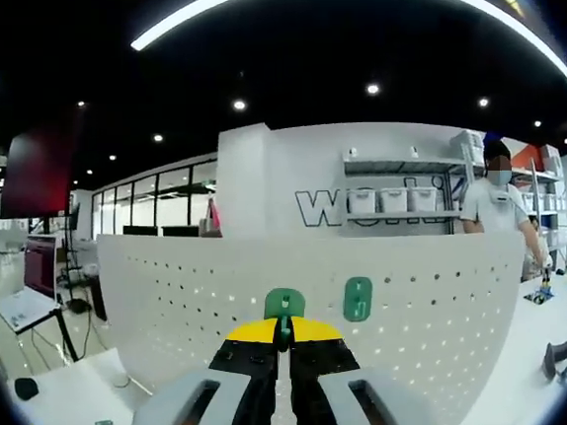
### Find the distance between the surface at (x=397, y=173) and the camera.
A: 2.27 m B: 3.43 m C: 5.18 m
A: 2.27 m

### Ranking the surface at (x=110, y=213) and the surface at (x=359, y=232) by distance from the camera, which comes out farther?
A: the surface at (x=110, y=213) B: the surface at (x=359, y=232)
A: the surface at (x=110, y=213)

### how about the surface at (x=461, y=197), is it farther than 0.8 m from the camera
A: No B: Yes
B: Yes

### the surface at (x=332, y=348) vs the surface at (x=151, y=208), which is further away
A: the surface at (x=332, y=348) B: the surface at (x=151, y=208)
B: the surface at (x=151, y=208)

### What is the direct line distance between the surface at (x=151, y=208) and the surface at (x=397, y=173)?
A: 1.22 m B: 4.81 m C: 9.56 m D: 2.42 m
B: 4.81 m

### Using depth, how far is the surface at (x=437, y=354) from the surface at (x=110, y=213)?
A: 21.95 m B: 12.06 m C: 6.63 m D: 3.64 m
C: 6.63 m

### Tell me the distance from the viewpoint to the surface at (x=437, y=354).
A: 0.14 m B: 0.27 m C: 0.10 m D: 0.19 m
A: 0.14 m

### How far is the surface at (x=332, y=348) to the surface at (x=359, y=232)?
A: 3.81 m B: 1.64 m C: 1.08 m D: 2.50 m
D: 2.50 m

